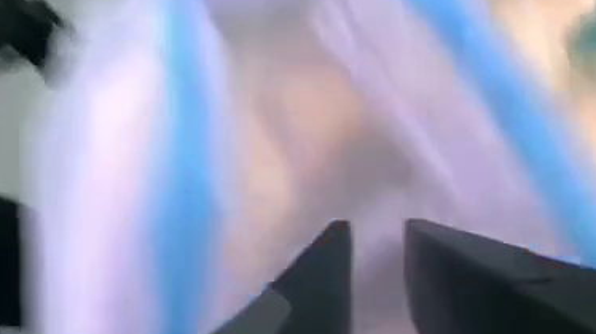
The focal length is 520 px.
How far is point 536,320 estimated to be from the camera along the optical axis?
63 millimetres

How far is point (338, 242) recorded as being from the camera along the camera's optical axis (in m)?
0.09

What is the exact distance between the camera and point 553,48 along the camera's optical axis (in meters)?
0.52

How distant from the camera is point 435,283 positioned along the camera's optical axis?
0.08 metres

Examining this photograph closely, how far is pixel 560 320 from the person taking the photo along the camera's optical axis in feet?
0.19

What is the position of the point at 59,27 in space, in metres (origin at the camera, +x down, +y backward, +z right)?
(-0.198, -0.740, -0.336)

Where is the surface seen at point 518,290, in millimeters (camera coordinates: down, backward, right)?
(16, -66, 29)

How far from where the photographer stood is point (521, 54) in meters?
0.53

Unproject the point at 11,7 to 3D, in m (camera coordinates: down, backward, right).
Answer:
(-0.204, -0.665, -0.362)

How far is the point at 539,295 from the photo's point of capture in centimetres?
6.1

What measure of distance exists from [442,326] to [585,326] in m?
0.03

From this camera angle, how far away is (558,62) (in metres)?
0.51

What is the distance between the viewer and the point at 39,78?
83.07 inches
